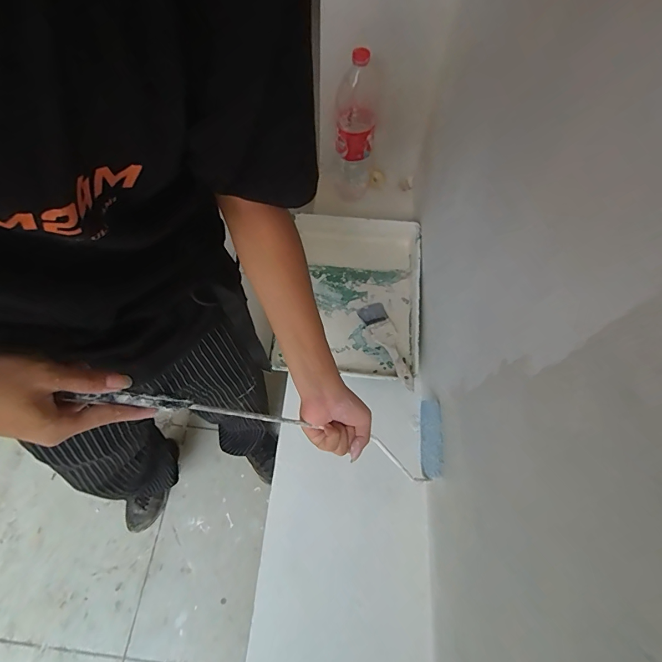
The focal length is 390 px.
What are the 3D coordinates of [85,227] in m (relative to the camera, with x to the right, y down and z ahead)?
(-0.147, -0.062, 0.232)

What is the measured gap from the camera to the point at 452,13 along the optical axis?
636mm

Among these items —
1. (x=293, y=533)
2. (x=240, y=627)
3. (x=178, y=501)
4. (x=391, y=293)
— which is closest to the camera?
(x=293, y=533)

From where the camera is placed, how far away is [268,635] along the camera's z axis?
1.925 ft

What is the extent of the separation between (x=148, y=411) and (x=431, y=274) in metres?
0.635

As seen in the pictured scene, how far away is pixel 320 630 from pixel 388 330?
1.676ft

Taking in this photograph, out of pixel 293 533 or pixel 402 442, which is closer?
pixel 293 533

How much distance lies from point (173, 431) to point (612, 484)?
49.09 inches

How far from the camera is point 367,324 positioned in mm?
790

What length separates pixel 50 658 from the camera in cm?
102.3

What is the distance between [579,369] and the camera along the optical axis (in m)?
0.280

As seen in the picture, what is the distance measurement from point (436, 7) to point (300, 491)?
2.832ft

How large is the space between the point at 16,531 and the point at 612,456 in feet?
4.998

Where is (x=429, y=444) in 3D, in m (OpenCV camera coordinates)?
(0.152, 0.176, 0.599)

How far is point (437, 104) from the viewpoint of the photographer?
0.740 m

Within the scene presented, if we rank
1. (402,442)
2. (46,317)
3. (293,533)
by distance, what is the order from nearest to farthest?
(46,317) → (293,533) → (402,442)

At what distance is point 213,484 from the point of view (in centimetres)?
120.6

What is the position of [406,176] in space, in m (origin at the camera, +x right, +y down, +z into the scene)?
(0.193, -0.394, 0.990)

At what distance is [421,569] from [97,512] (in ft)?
3.344

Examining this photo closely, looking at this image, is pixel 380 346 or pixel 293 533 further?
pixel 380 346

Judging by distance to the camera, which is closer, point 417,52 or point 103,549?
point 417,52

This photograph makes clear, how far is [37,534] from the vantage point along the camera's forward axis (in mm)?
1147

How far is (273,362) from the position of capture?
0.743m
